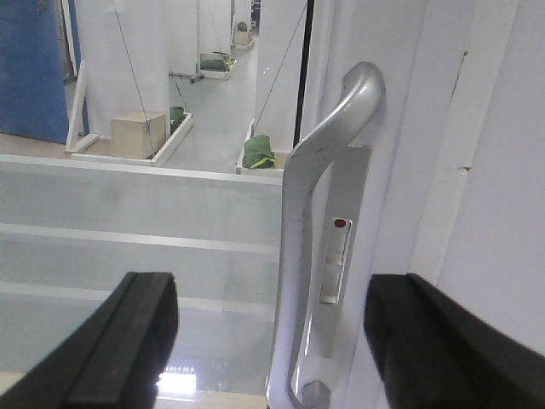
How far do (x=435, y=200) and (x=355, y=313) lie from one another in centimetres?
12.5

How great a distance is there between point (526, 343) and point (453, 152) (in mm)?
210

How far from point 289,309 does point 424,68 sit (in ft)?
0.684

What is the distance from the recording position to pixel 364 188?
1.122 ft

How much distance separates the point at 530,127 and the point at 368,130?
12.2 cm

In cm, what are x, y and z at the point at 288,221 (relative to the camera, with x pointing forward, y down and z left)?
(30.7, 2.2, -1.4)

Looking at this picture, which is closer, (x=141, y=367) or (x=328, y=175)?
(x=141, y=367)

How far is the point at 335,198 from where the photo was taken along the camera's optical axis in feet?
1.121

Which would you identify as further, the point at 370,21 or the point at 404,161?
the point at 404,161

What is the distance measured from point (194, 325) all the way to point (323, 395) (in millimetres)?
139

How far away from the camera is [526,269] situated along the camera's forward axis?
0.368 metres

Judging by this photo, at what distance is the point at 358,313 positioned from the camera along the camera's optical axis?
388 millimetres

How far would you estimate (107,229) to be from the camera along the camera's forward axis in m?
0.381

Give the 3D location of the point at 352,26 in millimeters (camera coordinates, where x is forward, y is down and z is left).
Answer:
(296, -115, -58)

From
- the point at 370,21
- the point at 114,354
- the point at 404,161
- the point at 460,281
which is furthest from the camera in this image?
the point at 460,281

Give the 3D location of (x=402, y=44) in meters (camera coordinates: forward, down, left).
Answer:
(0.298, -0.103, -0.094)

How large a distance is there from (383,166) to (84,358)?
0.945ft

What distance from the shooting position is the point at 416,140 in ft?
1.062

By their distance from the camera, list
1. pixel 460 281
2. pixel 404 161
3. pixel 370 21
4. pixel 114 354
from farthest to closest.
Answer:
pixel 460 281 → pixel 404 161 → pixel 370 21 → pixel 114 354

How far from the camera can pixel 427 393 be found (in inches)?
2.90

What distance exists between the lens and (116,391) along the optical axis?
73mm

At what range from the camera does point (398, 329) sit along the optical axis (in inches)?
3.60

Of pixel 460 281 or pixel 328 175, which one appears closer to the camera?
pixel 328 175
